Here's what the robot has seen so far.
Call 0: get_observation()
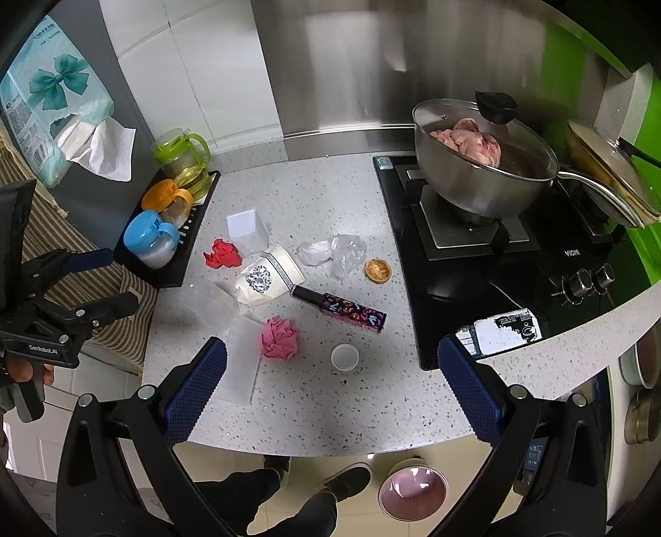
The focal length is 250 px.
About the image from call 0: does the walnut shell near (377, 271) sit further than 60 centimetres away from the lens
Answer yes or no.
no

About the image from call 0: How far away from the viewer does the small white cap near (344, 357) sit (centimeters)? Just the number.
28.9

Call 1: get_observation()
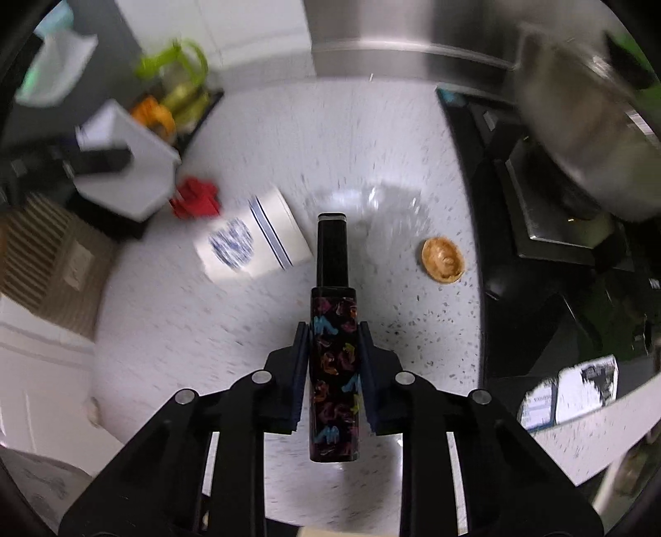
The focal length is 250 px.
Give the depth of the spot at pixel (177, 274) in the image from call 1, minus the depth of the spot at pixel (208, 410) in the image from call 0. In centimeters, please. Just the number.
-4.2

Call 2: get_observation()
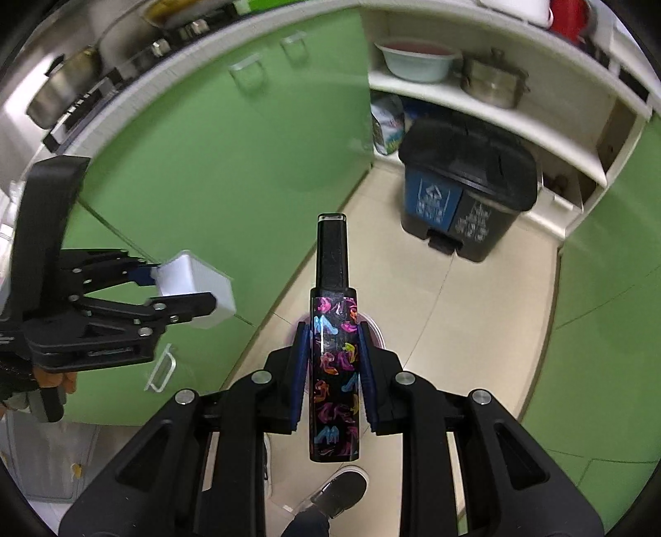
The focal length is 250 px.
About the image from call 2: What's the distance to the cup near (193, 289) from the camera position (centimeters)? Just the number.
16.6

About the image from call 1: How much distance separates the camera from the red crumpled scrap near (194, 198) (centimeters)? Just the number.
21.8

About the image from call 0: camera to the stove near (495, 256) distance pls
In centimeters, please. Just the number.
32.9

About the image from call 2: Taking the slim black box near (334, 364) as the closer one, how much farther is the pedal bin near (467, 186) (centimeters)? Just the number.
44.1

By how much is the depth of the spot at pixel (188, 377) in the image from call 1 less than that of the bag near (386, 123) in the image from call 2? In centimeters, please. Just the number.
68.2

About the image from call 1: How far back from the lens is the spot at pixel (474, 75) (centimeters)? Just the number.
25.7

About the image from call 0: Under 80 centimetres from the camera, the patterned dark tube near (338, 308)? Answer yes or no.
yes

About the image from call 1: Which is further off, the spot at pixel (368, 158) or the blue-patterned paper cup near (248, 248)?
spot at pixel (368, 158)

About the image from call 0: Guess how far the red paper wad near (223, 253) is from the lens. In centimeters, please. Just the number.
35.9

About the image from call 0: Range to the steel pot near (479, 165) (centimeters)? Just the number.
22.5

